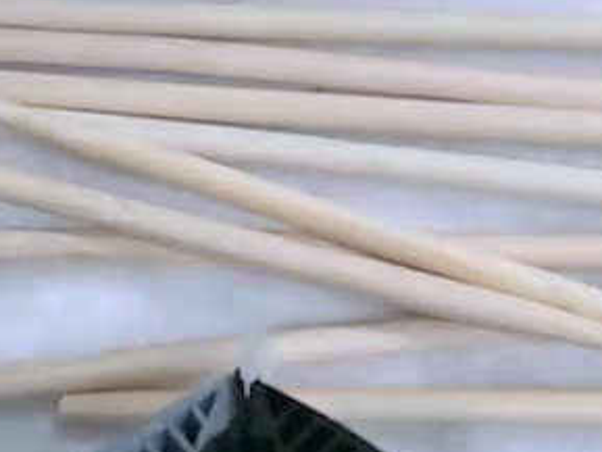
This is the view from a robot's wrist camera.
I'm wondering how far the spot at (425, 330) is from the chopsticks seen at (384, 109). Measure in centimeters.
3.5
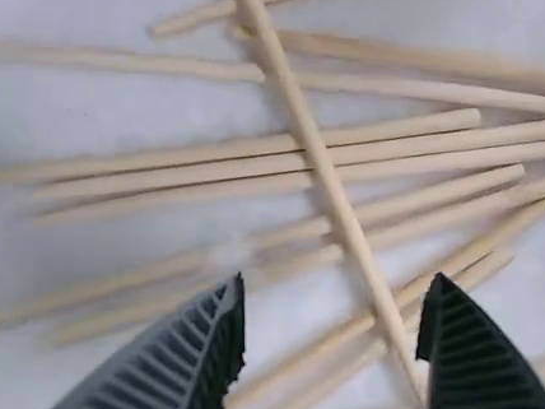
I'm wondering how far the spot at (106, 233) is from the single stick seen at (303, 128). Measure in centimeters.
7.7
